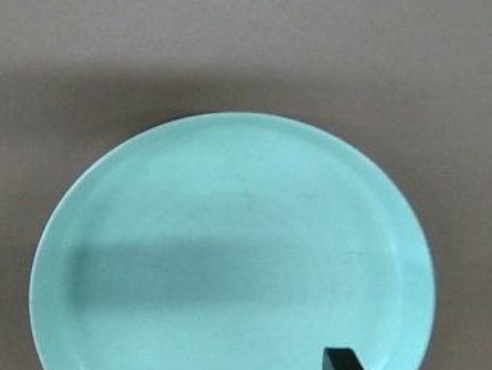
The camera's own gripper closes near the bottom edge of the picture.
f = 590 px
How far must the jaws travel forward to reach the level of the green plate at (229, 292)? ~4.7 inches
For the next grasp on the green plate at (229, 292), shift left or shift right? right
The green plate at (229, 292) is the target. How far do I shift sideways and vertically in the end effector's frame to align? right: 1.3 inches; down: 0.9 inches
